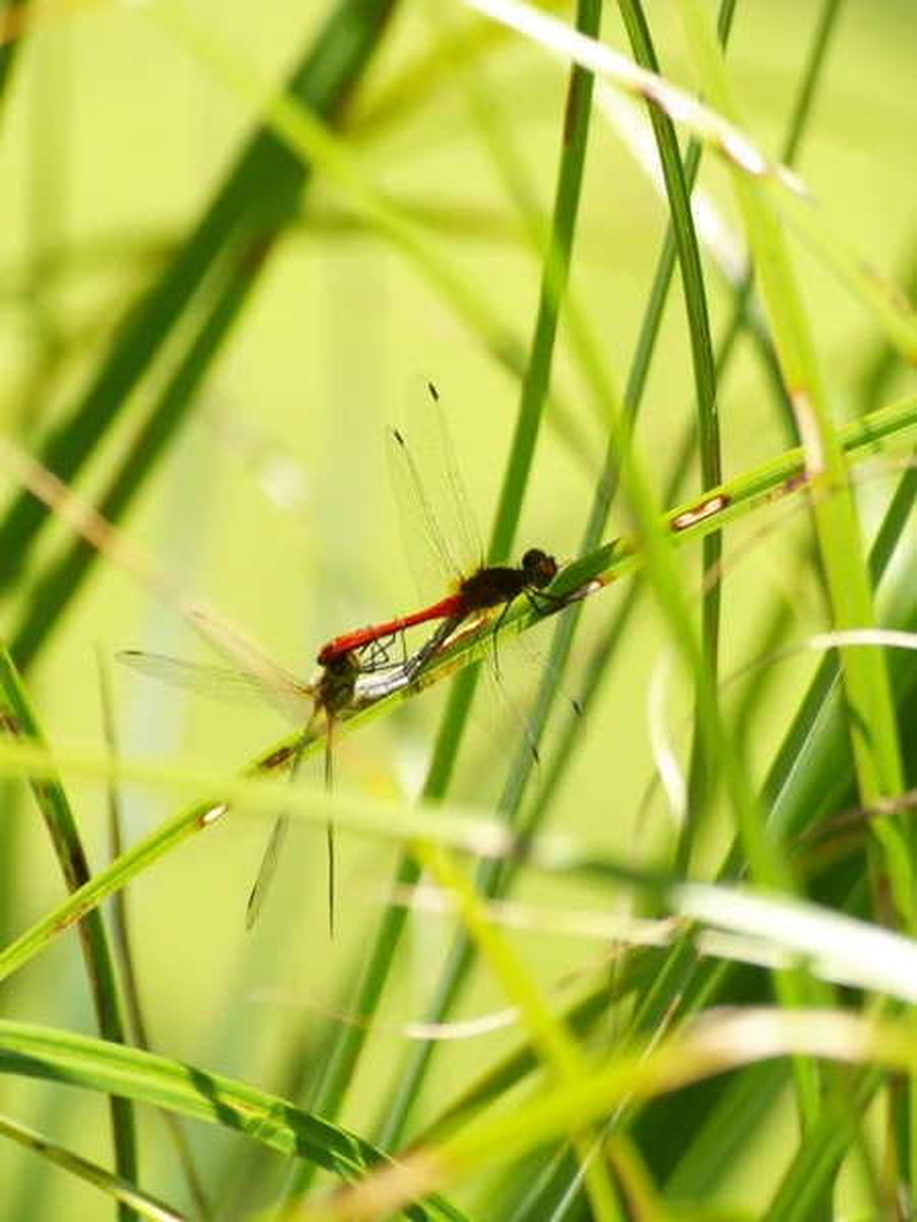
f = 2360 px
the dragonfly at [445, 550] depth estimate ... 0.326 metres
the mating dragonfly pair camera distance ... 0.323 metres
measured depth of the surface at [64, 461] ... 0.301 metres
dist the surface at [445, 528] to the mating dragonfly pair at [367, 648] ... 0.020 metres
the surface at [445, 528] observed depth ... 0.328 metres
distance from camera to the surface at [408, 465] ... 0.324 metres
